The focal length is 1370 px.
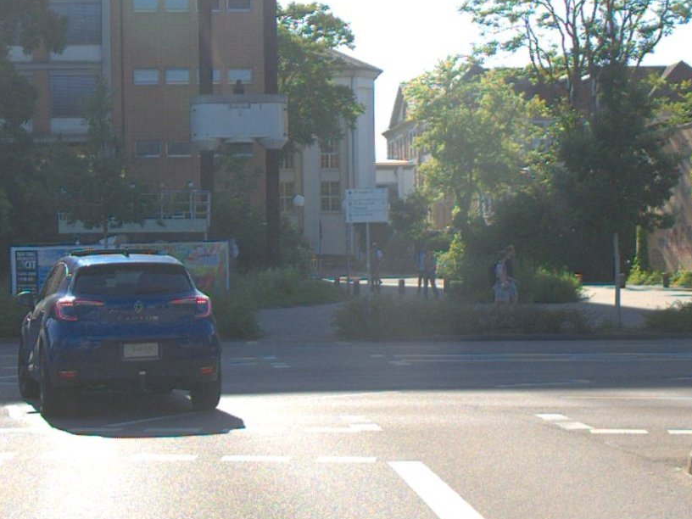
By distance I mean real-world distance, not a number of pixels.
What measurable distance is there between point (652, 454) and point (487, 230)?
5635cm

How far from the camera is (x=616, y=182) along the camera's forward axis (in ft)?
102

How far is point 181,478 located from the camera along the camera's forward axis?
9043 mm

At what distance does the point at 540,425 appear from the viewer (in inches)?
471

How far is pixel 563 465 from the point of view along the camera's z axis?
9742mm

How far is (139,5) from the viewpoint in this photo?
7207cm

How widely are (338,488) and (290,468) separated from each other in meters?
0.93

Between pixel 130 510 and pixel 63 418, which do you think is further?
pixel 63 418

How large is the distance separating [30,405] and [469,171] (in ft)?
183

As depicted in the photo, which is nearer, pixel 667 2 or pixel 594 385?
pixel 594 385

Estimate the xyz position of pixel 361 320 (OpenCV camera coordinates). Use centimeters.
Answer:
(35, 135, 3215)

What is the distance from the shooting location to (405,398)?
1457 cm

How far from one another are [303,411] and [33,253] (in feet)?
101

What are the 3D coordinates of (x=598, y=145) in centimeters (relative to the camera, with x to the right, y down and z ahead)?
(566, -246, 3135)

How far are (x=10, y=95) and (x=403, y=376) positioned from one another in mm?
34514

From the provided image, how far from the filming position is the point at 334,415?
12897mm

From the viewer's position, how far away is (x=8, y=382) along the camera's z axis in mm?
18648

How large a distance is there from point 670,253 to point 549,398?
40.4 meters

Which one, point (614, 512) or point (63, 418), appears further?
point (63, 418)

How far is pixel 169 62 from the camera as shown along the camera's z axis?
70.8 meters

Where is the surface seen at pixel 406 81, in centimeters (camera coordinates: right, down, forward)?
(308, -873, 7087)

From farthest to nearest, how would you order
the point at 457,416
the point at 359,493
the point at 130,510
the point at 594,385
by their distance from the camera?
the point at 594,385, the point at 457,416, the point at 359,493, the point at 130,510

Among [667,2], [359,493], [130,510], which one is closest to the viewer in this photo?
[130,510]
